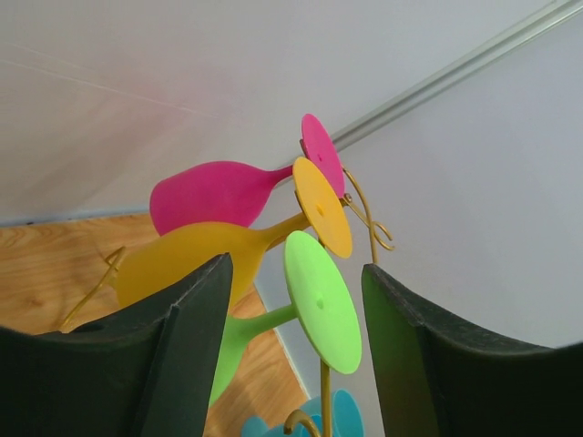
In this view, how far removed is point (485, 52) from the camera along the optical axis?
0.571m

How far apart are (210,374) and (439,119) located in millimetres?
631

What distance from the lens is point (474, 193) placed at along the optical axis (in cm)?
62.4

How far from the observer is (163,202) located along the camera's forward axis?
1.081ft

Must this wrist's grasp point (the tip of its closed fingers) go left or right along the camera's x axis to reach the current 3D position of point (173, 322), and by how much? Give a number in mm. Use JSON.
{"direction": "left", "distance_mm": 27}

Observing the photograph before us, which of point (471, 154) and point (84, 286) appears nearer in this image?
point (84, 286)

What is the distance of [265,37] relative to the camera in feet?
0.971

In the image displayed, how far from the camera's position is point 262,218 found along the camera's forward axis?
0.792 metres

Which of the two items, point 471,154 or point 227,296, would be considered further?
point 471,154

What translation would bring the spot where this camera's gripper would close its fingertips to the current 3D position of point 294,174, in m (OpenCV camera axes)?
(-0.001, -0.048, 0.071)

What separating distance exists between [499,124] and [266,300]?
57.9 centimetres

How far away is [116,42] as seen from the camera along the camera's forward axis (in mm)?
225

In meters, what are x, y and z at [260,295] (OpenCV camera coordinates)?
(-0.077, 0.153, 0.739)

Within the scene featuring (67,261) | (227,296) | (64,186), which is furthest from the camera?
(67,261)

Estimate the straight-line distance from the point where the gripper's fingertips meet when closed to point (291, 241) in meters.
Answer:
0.028

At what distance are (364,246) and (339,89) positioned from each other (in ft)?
1.093

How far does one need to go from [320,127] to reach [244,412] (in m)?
0.464

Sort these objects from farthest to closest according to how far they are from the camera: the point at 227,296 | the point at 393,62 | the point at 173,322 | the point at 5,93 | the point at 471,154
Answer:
the point at 471,154 → the point at 393,62 → the point at 5,93 → the point at 227,296 → the point at 173,322

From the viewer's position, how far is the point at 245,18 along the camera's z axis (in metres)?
0.262

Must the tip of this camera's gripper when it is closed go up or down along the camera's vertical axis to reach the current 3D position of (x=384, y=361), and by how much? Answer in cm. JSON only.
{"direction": "down", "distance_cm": 2.2}

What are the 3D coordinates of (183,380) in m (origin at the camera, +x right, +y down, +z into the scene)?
(-0.028, 0.040, 0.088)

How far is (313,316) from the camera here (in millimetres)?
165

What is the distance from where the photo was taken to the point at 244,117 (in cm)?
43.0

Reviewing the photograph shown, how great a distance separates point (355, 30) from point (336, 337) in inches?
12.14

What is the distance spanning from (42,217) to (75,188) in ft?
0.235

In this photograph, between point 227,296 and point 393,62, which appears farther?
point 393,62

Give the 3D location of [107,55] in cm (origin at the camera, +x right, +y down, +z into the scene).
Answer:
(-12.6, -11.0, 23.2)
